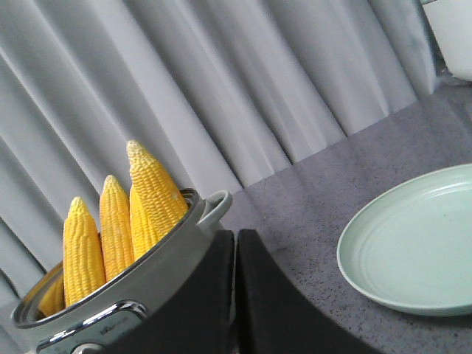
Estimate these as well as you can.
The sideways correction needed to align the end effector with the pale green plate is 16.7 cm right.
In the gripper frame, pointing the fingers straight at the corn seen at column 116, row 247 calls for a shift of 15.0 cm left and 19.6 cm down.
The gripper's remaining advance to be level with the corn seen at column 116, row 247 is 30.3 cm.
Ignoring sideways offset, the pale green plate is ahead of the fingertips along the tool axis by 20.4 cm.
